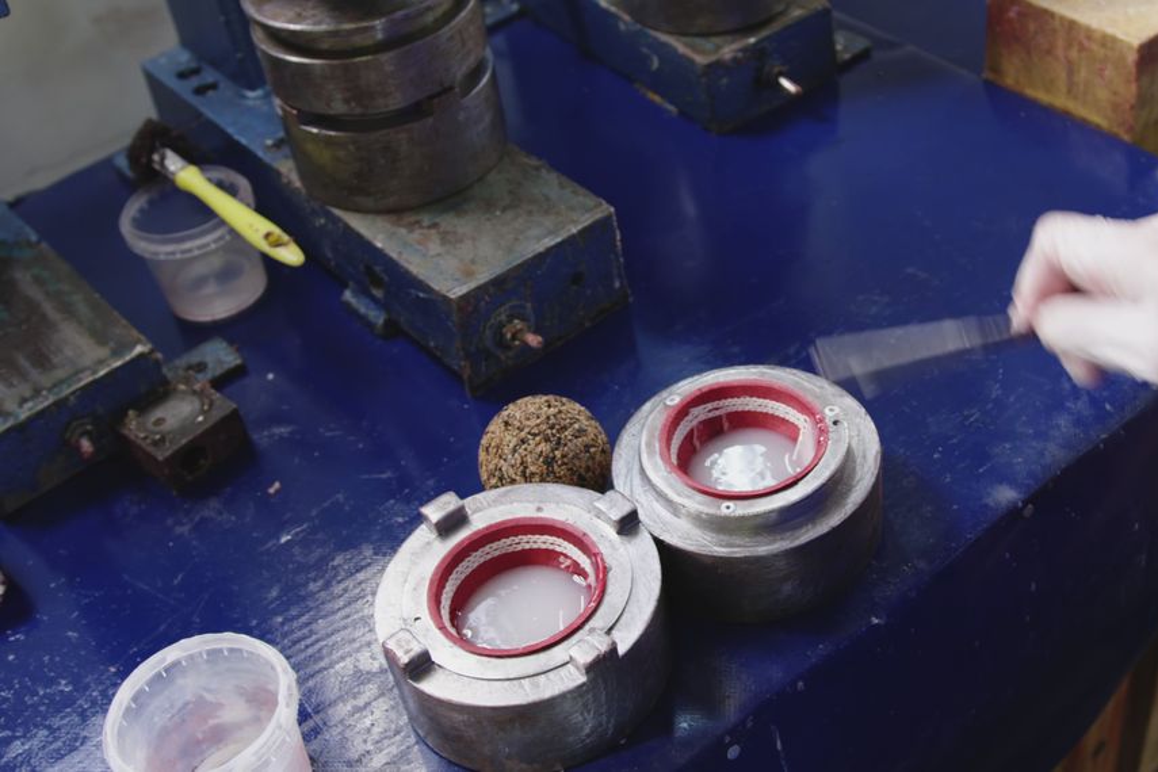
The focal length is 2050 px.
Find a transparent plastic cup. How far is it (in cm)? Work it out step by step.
Location: (195, 249)
Edges: (148, 186), (241, 310)
Span in pixels = sqrt((241 - 148)**2 + (310 - 186)**2) = 155 px
True span ~ 9.2 cm
Distance from the camera = focal length * true span / span in pixels = 2050 * 9.2 / 155 = 121.7 cm
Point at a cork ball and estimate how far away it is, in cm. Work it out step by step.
Location: (545, 444)
Edges: (478, 446), (608, 446)
Span in pixels = 608 - 478 = 130 px
True span ~ 6.5 cm
Distance from the camera = focal length * true span / span in pixels = 2050 * 6.5 / 130 = 102.5 cm
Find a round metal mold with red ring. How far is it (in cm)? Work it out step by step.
Location: (756, 520)
Edges: (631, 421), (871, 555)
Span in pixels = sqrt((871 - 631)**2 + (555 - 421)**2) = 275 px
True span ~ 13.2 cm
Distance from the camera = focal length * true span / span in pixels = 2050 * 13.2 / 275 = 98.4 cm
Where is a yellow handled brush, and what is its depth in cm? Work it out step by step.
Location: (195, 183)
Edges: (133, 136), (304, 263)
Span in pixels = sqrt((304 - 133)**2 + (263 - 136)**2) = 213 px
True span ~ 12.5 cm
Distance from the camera = focal length * true span / span in pixels = 2050 * 12.5 / 213 = 120.3 cm
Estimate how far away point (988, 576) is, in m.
1.041
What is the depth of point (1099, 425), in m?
1.068
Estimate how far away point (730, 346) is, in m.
1.146
